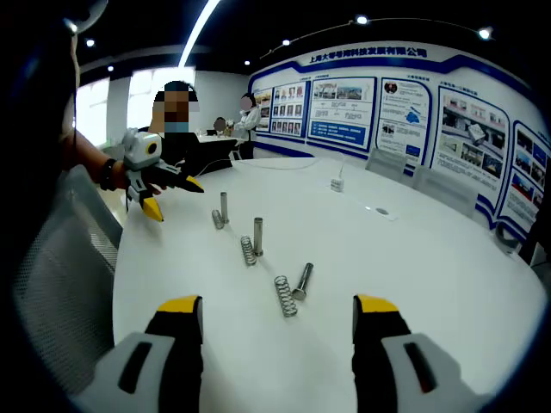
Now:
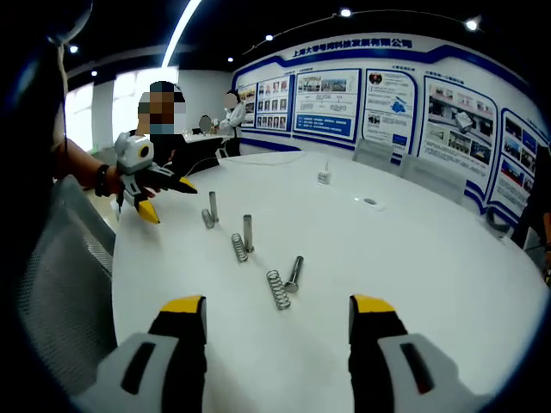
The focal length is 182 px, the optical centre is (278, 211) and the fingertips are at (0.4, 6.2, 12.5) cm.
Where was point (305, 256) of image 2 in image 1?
[315, 263]
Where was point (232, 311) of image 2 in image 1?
[236, 315]
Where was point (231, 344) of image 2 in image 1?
[231, 346]
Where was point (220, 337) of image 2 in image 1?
[220, 338]
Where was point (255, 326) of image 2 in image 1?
[259, 331]
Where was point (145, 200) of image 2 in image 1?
[149, 196]
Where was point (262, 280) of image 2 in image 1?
[269, 285]
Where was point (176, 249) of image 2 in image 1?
[182, 249]
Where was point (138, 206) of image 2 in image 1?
[142, 202]
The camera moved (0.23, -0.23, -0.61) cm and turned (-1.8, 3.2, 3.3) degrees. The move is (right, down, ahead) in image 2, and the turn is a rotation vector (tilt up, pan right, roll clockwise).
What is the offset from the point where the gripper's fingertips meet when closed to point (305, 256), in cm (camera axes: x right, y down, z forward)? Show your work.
In image 1: (315, 263)
Lens distortion: small
Corrected for the turn = (315, 263) rotated by (1.8, -3.2, -3.3) degrees = (307, 255)
Shift in x = 307 - 305 = 2 px, too small to triangulate
Depth by eye: about 26.2 cm
Right of the camera: about 4.0 cm
Down from the camera: about 6.6 cm
Offset = (right, down, depth) - fingertips = (4.0, 6.6, 26.2) - (0.4, 6.2, 12.5) = (3.6, 0.4, 13.7) cm
Between the fingers? no
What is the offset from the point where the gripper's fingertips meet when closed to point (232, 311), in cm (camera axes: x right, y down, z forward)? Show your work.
In image 1: (236, 315)
Lens distortion: too large to triangulate
Depth by eye: about 17.0 cm
Right of the camera: about -5.0 cm
Down from the camera: about 10.8 cm
Offset = (right, down, depth) - fingertips = (-5.0, 10.8, 17.0) - (0.4, 6.2, 12.5) = (-5.4, 4.6, 4.5) cm
Between the fingers? no
